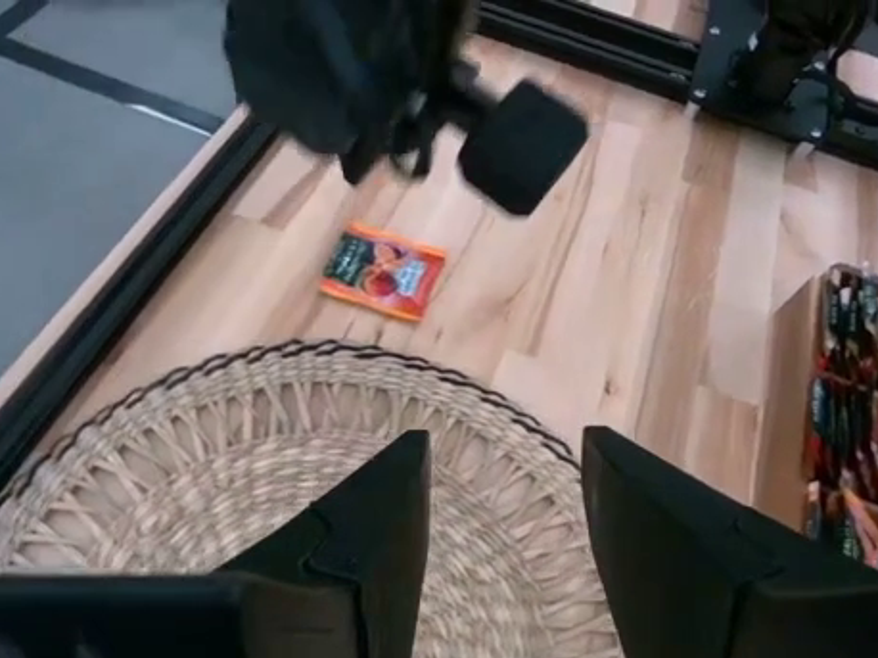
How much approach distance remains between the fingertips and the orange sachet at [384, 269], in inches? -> I'd say 13 in.
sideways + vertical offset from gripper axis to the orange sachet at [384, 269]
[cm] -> It's 6 cm left and 4 cm down in the gripper's frame.
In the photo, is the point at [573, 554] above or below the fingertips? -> In the photo, the point at [573, 554] is below the fingertips.
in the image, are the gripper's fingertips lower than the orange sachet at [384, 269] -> Yes.
